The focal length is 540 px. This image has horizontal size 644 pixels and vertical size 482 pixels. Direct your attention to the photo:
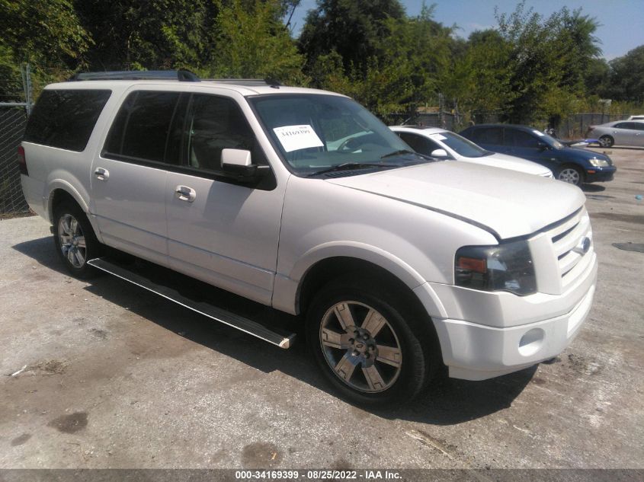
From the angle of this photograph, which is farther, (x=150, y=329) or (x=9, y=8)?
(x=9, y=8)

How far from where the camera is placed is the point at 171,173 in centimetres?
422

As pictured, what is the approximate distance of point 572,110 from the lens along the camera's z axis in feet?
86.9

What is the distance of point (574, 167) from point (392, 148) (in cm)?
1027

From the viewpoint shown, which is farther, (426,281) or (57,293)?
(57,293)

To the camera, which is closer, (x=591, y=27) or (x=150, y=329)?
(x=150, y=329)

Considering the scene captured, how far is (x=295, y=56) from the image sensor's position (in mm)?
13523

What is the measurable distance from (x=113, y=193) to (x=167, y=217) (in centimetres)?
80

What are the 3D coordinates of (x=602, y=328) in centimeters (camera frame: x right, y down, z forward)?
(245, 77, 474)

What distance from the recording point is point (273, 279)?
3637 mm

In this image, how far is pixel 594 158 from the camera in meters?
13.1

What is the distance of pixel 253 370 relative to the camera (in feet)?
12.8

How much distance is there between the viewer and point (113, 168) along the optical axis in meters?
4.73

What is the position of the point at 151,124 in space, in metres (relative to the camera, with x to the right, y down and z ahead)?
(-1.42, -0.97, 4.53)

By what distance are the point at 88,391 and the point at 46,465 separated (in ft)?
2.39

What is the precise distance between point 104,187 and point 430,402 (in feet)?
10.8

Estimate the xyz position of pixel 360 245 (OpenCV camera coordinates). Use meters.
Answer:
(0.22, 0.03, 3.12)

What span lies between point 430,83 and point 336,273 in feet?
57.2

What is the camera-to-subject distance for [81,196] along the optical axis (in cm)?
509

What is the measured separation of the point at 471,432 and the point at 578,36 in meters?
36.4

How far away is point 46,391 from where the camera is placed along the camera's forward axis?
3.57 m

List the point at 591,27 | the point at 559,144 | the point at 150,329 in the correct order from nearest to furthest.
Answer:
the point at 150,329, the point at 559,144, the point at 591,27

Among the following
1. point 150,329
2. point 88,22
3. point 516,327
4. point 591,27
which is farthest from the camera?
point 591,27
